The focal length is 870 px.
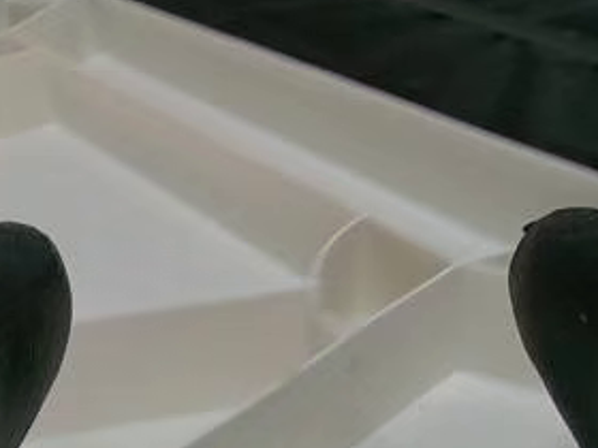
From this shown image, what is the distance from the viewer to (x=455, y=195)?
0.806ft

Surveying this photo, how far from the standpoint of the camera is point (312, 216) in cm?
22.9

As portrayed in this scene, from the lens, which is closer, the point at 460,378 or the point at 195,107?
the point at 460,378

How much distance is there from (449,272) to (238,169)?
82mm

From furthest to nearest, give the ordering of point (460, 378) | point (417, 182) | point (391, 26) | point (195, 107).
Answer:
1. point (391, 26)
2. point (195, 107)
3. point (417, 182)
4. point (460, 378)

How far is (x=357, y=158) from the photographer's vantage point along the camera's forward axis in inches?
10.75

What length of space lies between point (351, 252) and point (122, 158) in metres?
0.112

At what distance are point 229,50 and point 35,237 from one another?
0.749 ft

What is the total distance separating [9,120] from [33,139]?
14mm

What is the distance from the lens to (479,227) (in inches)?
9.44

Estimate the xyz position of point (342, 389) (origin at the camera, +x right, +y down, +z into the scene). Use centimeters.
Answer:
(0.9, 3.4, 18.1)

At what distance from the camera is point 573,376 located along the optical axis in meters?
0.092

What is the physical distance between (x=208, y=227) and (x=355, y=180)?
0.048m

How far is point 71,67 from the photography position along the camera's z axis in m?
0.316

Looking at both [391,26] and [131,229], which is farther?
[391,26]

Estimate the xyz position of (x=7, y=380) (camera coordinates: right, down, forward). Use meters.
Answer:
(-0.027, 0.015, 0.079)

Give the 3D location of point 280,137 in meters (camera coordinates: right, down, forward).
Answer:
(-0.007, -0.029, 0.299)

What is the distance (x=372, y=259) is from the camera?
0.705ft

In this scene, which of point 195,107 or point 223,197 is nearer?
point 223,197

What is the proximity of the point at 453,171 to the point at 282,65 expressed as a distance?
0.259 ft

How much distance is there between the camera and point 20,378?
0.274ft

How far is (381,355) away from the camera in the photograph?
0.184 m

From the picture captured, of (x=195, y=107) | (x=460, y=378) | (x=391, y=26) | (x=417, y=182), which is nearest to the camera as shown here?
(x=460, y=378)
